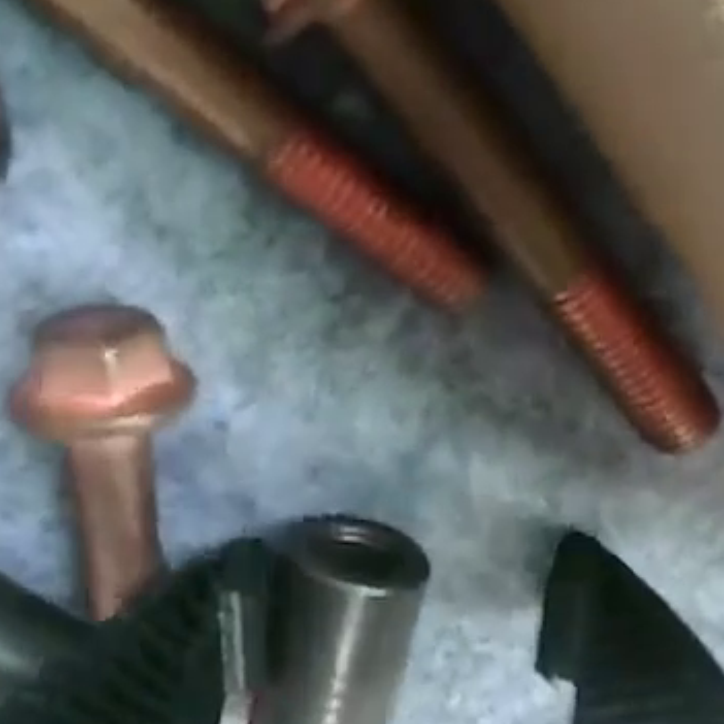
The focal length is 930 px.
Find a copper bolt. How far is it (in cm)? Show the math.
Location: (106, 384)
Edges: (68, 310), (158, 534)
Size in pixels = √((158 − 68)² + (534 − 310)²) = 241 px
Actual size ≈ 2.9 cm
Depth = focal length × actual size ÷ size in pixels = 930 × 2.9 ÷ 241 = 11.2 cm
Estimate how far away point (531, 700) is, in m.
0.13
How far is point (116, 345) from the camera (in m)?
0.10
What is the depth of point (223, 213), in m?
0.11
